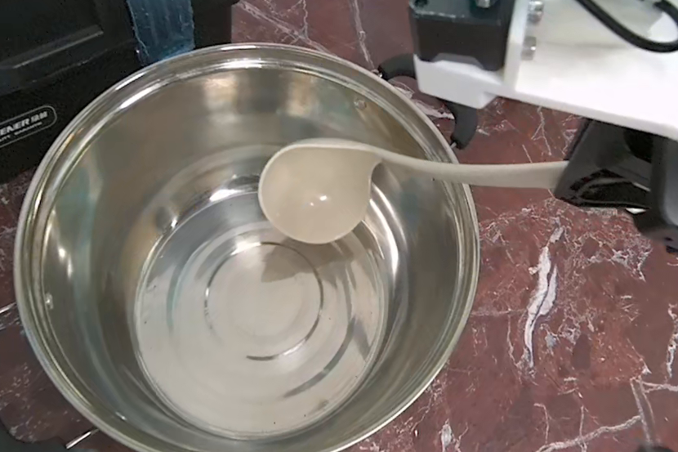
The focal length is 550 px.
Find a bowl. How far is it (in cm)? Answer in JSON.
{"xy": [237, 346], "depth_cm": 39.3}
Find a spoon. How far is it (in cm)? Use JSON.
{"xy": [313, 193], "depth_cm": 41.5}
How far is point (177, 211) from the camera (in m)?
0.420
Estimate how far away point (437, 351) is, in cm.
29.3
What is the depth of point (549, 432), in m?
0.391
